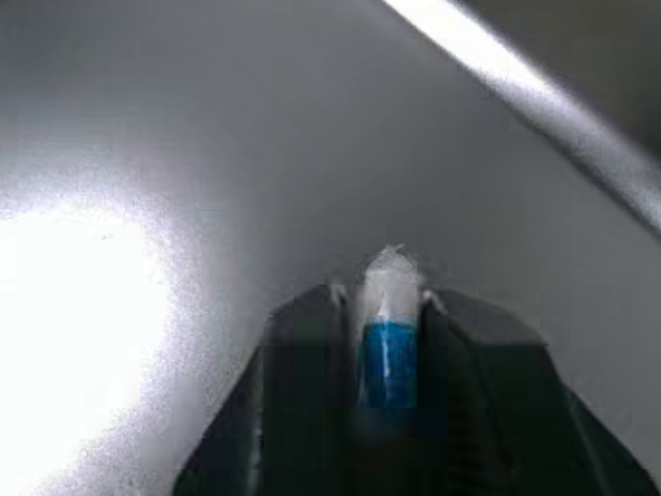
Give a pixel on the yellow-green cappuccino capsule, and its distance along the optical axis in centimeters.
I can't find the yellow-green cappuccino capsule in this picture.
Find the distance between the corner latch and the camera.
I can't spot any corner latch.
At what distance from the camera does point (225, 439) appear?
6.8 centimeters
